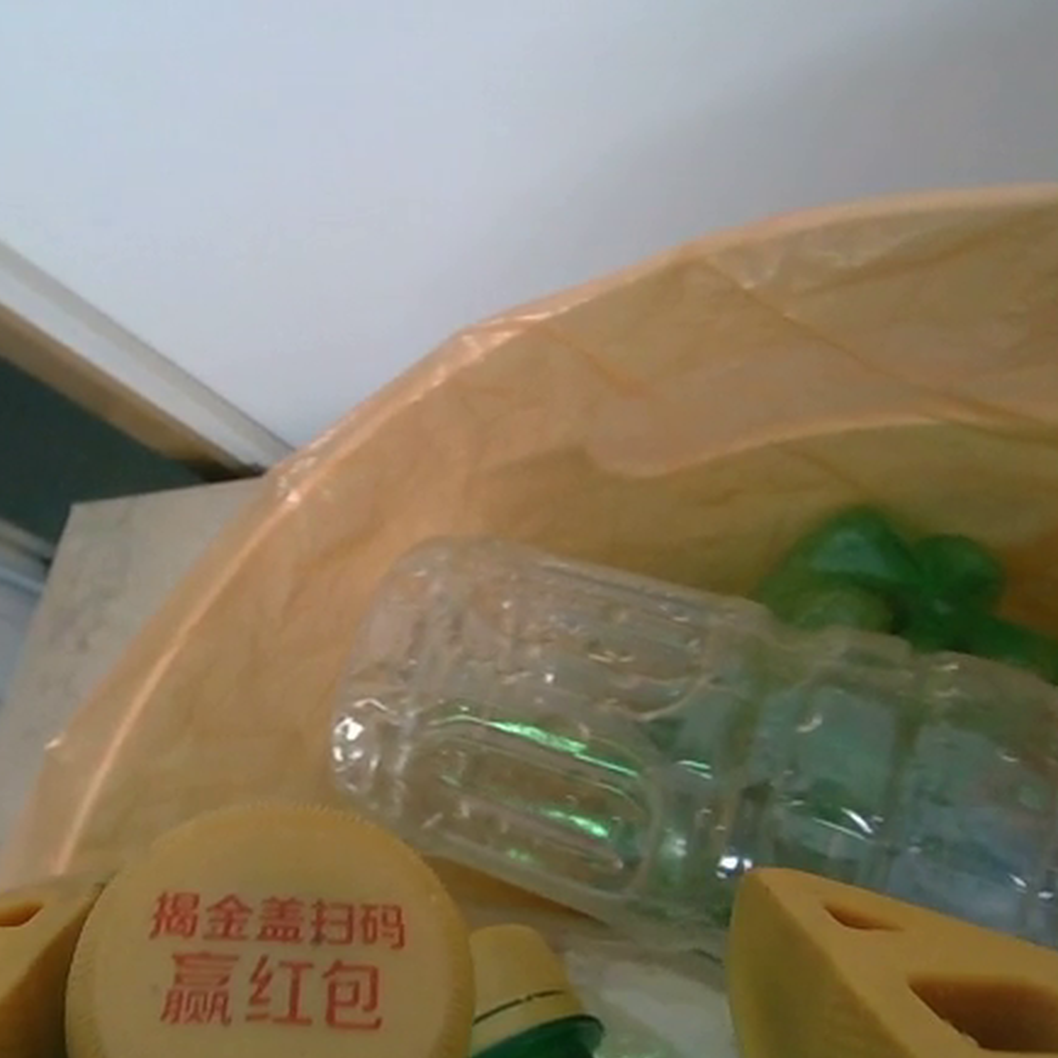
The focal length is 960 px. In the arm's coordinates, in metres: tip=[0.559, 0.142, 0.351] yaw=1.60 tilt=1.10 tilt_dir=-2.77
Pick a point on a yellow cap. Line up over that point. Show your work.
Yellow cap: pixel (268, 1000)
Going straight down, the gripper lands at: (434, 915)
Offset right in the picture ≈ 0.003 m
Offset up in the picture ≈ -0.010 m
Picture right, in the arm's axes = (cos(yaw), sin(yaw)) = (cos(1.60), sin(1.60)) = (-0.029, 1.000)
Picture up, in the arm's axes = (-sin(yaw), cos(yaw)) = (-1.000, -0.029)
Move = offset right × picture right + offset up × picture up = 0.003 × (-0.029, 1.000) + (-0.010) × (-1.000, -0.029) = (0.010, 0.003) m
New position = tip + move = (0.559, 0.142) + (0.010, 0.003) = (0.569, 0.145) m
Distance to move = √(0.010² + 0.003²) = 0.010 m
Lined up before the move (within 0.02 m)? 0.010 < 0.02, so yes
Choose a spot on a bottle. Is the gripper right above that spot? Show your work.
Bottle: pixel (609, 740)
Going straight down, the gripper lands at: (434, 915)
Offset right in the picture ≈ -0.003 m
Offset up in the picture ≈ 0.035 m
Picture right, in the arm's axes = (cos(yaw), sin(yaw)) = (cos(1.60), sin(1.60)) = (-0.029, 1.000)
Picture up, in the arm's axes = (-sin(yaw), cos(yaw)) = (-1.000, -0.029)
Move = offset right × picture right + offset up × picture up = -0.003 × (-0.029, 1.000) + 0.035 × (-1.000, -0.029) = (-0.035, -0.004) m
New position = tip + move = (0.559, 0.142) + (-0.035, -0.004) = (0.524, 0.138) m
Distance to move = √((-0.035)² + (-0.004)²) = 0.035 m
Lined up (within 0.02 m)? 0.035 ≥ 0.02, so no
